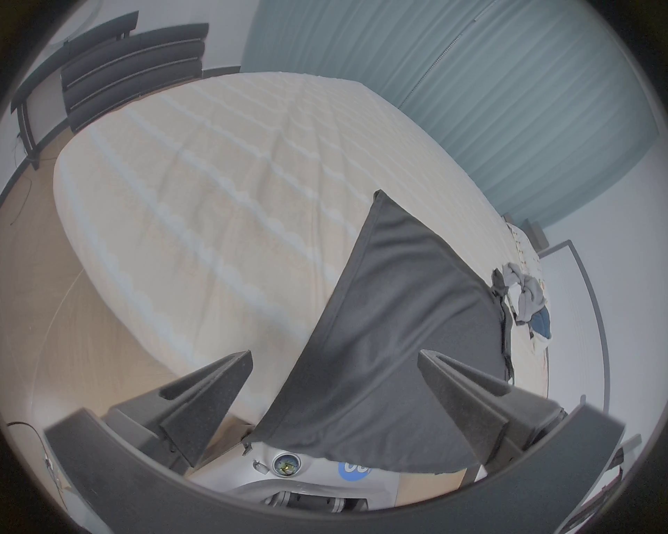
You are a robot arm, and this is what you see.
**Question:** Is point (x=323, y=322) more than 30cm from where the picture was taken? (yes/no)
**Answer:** no

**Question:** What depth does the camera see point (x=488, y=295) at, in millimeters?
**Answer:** about 392mm

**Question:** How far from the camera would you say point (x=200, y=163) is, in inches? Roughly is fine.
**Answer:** about 7in

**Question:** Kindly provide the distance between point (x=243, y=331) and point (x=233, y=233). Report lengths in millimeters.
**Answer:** about 100mm

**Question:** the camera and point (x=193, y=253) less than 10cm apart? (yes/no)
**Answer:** no

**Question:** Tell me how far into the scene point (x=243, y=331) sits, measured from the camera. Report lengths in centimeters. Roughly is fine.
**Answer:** about 15cm

